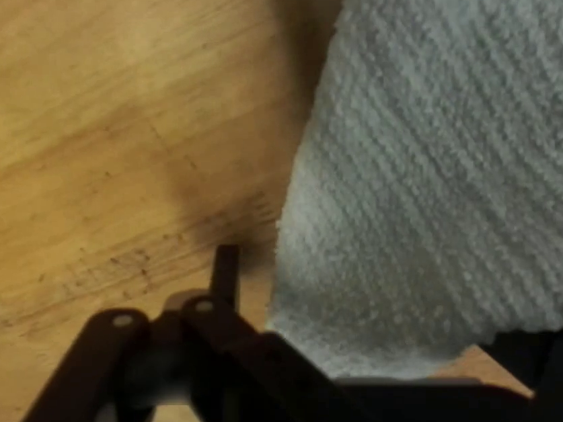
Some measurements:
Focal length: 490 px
Quick one: depth of the surface at column 349, row 189? 12.9 centimetres
Depth of the surface at column 29, row 73 from the viewer? 13.8 centimetres
From where this photo was taken, how far away is the surface at column 151, row 129? 14.3 centimetres
How far from the camera would you say the surface at column 339, row 197 is? 13.1 centimetres
Guess how far the surface at column 315, row 56 is from the lens. 12.5 centimetres
Which has the larger distance to the camera, the surface at column 504, row 23 or the surface at column 33, row 20? the surface at column 33, row 20
